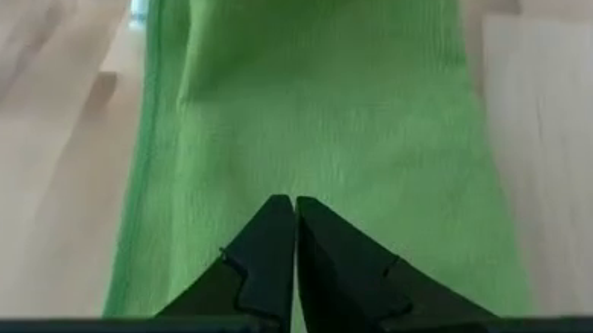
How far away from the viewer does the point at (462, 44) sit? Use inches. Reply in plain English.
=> The camera is separated from the point at (462, 44) by 6in.
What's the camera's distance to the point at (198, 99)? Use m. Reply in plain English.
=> The distance from the camera to the point at (198, 99) is 0.15m.
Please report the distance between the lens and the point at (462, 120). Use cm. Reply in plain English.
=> From the lens, the point at (462, 120) is about 15cm away.
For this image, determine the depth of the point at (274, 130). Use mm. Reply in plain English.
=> Relative to the camera, the point at (274, 130) sits at a depth of 144mm.
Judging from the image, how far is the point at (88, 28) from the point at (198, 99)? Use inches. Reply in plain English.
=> The vector from the point at (88, 28) to the point at (198, 99) has a length of 3in.
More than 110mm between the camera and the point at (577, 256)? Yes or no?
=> yes
